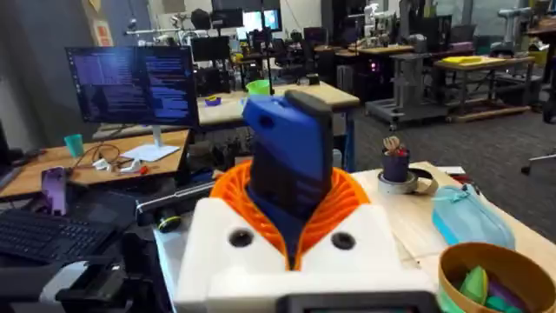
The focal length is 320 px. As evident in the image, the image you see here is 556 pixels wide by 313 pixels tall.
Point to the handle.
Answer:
(291,165)

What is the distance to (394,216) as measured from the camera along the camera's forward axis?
0.732 meters

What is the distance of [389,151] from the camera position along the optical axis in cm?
80.7

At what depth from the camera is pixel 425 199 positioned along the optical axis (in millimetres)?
782
